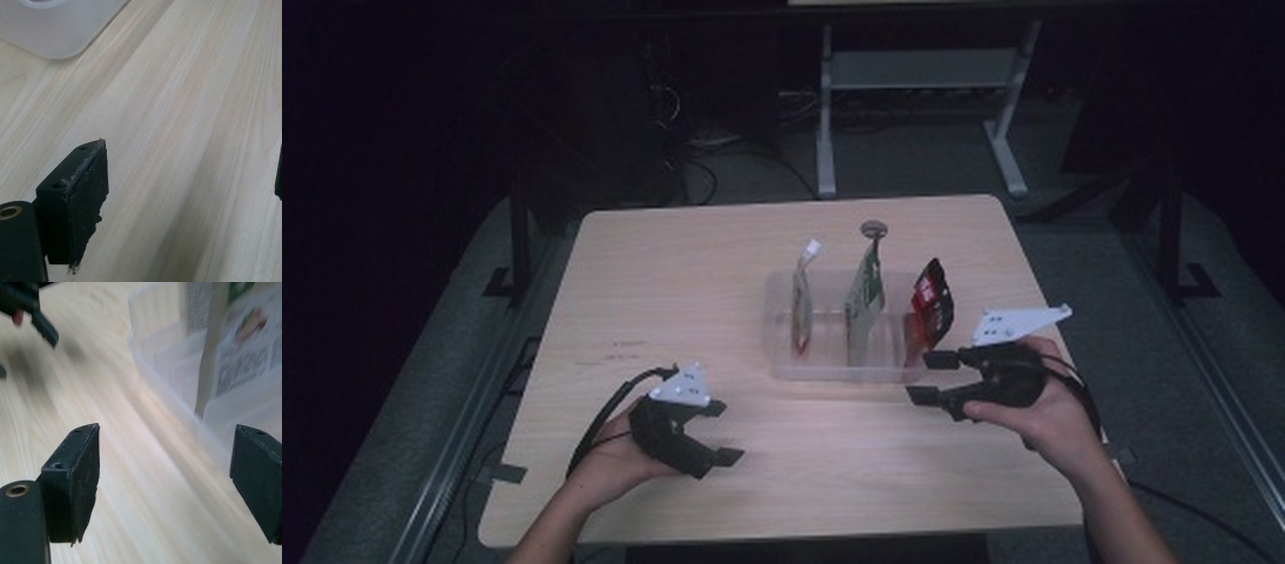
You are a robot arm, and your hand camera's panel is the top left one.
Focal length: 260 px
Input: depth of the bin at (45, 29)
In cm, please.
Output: Estimated at 15.1 cm.
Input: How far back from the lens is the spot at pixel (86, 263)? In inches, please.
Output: About 5.2 in from the camera.
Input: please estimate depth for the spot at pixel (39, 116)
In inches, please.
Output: Around 6.6 in.
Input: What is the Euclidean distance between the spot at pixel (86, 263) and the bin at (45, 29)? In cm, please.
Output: Roughly 12.9 cm in a straight line.
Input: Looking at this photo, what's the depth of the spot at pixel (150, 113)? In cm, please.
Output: The depth is 16.8 cm.
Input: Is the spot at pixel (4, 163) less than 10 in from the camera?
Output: Yep.
